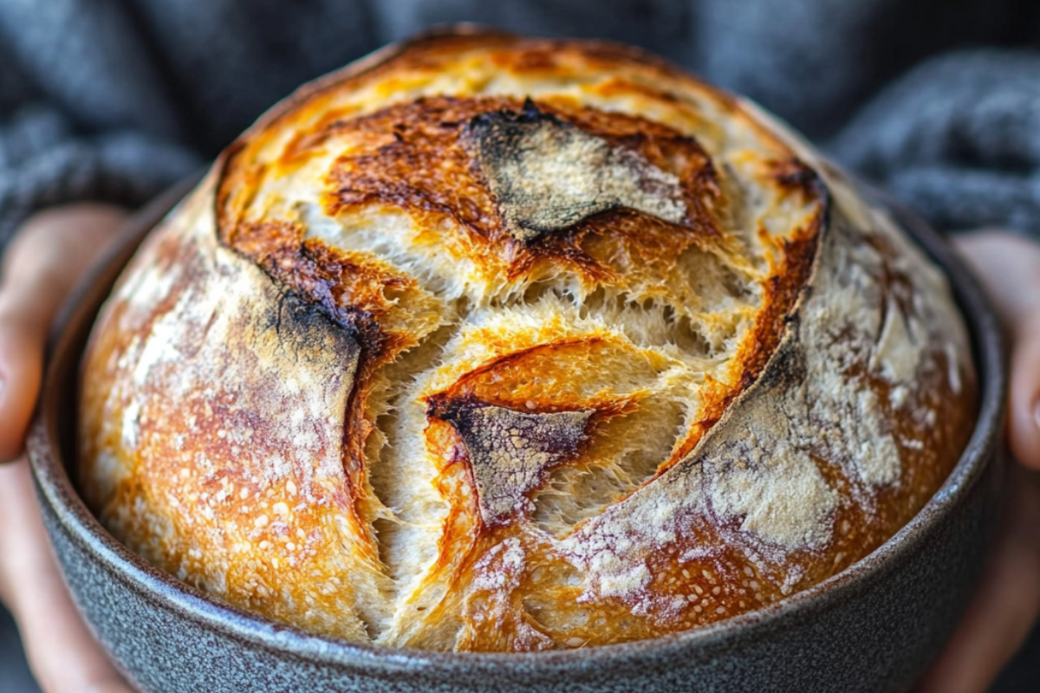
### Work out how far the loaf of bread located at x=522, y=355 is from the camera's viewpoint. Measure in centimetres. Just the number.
31.0

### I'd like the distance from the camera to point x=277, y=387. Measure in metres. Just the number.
0.311

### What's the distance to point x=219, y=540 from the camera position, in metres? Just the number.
0.309

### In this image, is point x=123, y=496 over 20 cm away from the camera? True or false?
True

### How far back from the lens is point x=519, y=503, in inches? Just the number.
11.8

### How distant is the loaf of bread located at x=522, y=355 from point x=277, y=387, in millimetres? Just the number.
54

